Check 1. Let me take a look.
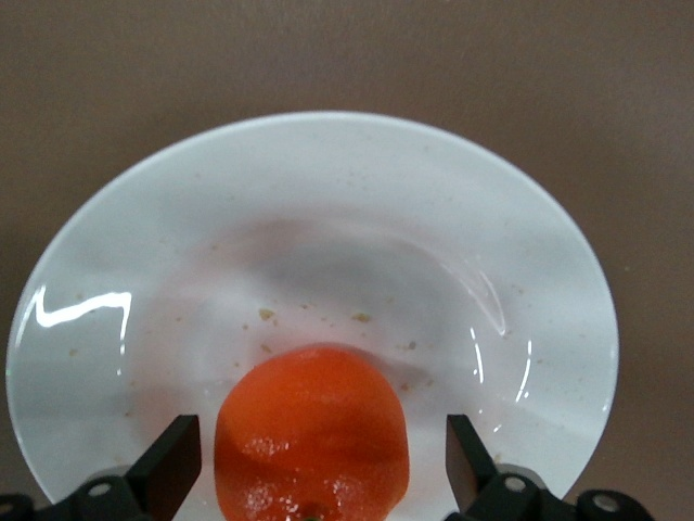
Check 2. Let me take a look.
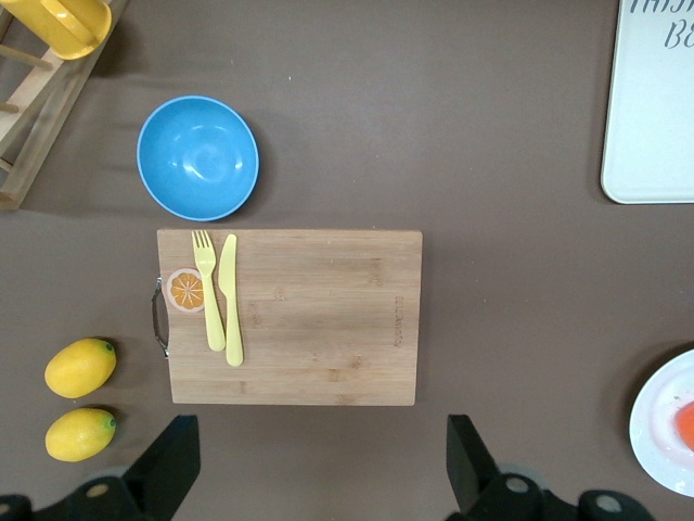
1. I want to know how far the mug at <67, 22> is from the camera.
39.6 centimetres
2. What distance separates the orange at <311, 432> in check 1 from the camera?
13.1 centimetres
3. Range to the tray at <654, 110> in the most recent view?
50.0 centimetres
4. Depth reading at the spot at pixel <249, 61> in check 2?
49.0 centimetres
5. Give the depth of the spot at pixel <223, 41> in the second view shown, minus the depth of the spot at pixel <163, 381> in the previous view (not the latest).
31.6 centimetres
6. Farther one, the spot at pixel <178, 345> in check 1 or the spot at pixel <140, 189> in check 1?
the spot at pixel <178, 345> in check 1
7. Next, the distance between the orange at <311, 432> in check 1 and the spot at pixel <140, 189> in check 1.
9.3 centimetres
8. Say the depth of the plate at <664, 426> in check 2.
57.2 centimetres
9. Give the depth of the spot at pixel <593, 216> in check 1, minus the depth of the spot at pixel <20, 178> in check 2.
-32.6 centimetres
